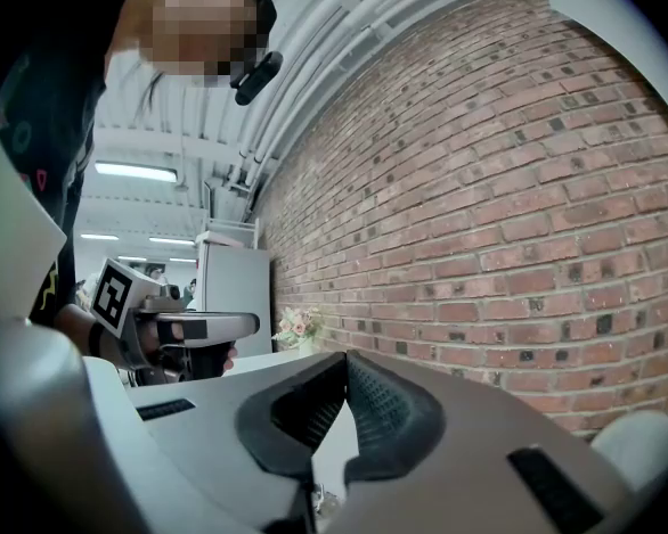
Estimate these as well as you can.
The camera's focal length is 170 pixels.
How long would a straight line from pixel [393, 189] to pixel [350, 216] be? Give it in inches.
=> Roughly 9.6 inches.
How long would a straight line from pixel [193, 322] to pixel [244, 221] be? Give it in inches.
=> Roughly 136.9 inches.
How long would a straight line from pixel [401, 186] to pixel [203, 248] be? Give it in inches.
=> Roughly 55.6 inches.
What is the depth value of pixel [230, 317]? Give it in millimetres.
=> Approximately 166 millimetres.
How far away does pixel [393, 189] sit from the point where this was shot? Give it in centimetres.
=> Close to 58.2 centimetres.
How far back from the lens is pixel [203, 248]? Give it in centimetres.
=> Maybe 117.9 centimetres.
